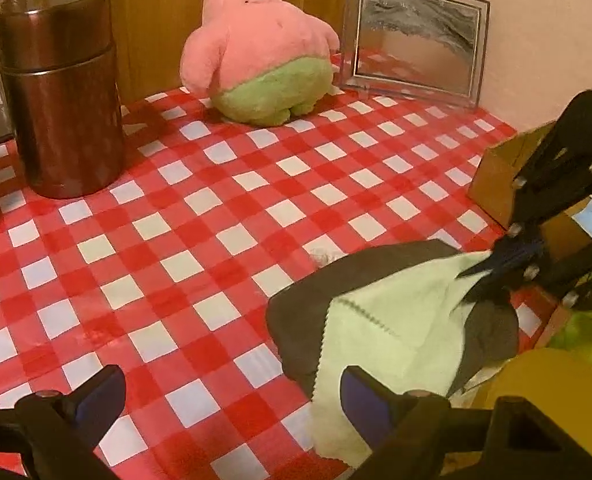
| point x=489, y=140 vs point x=435, y=234 closest | Point x=435, y=234. |
| depth of point x=96, y=325 | 28.2 cm. |
| depth reading for point x=331, y=121 | 51.0 cm. |
| camera depth of point x=2, y=215 | 34.1 cm. |
